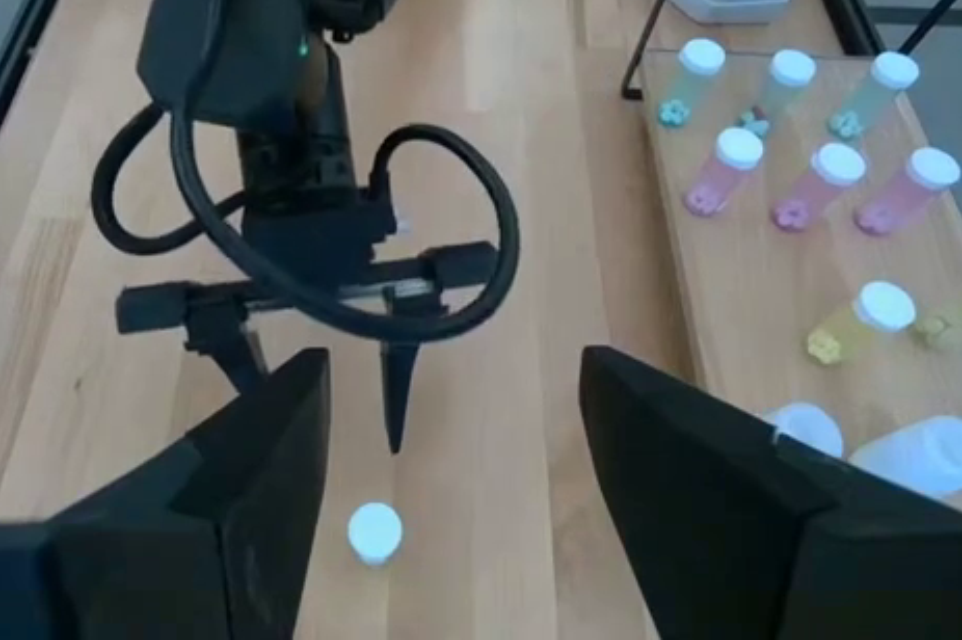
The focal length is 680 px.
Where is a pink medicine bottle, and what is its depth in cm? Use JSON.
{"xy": [736, 152], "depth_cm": 39.8}
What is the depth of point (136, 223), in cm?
49.9
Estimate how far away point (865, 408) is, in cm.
38.0
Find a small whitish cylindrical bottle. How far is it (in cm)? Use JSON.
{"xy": [894, 71], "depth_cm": 43.5}
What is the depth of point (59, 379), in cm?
43.6
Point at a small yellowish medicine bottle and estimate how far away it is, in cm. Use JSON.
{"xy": [875, 316], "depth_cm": 34.3}
